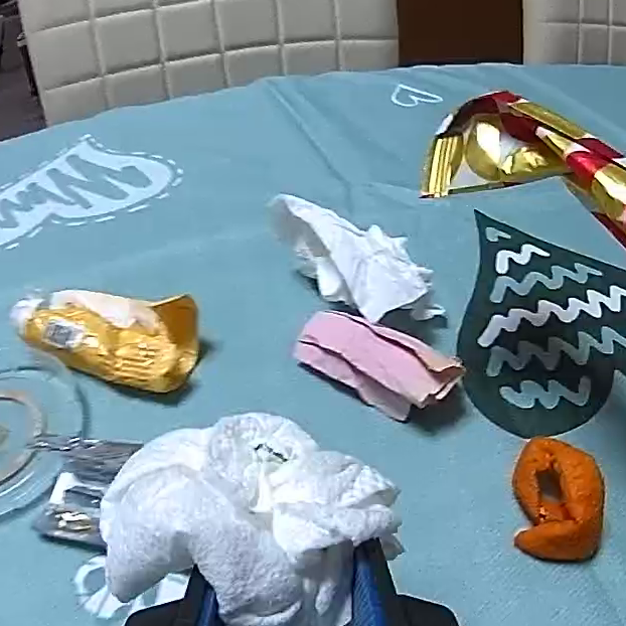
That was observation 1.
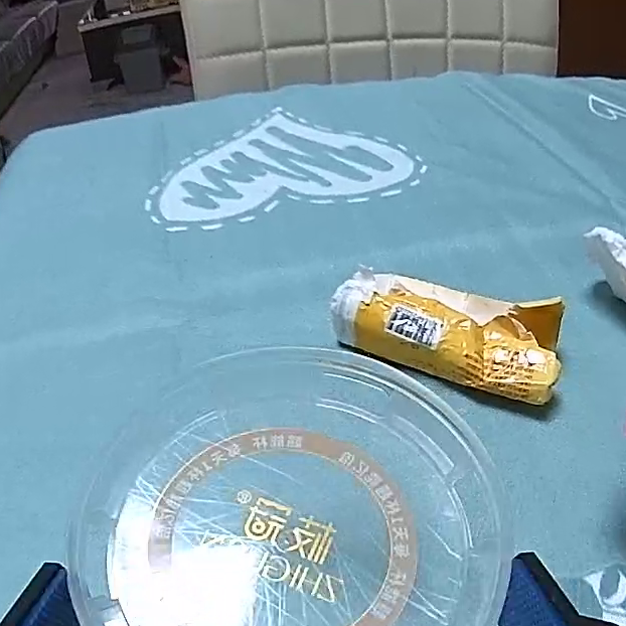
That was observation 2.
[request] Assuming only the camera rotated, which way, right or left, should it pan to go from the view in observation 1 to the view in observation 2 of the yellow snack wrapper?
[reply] left
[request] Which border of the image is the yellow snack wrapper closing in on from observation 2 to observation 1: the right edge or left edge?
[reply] left edge
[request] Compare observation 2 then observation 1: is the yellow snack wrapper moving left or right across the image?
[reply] left
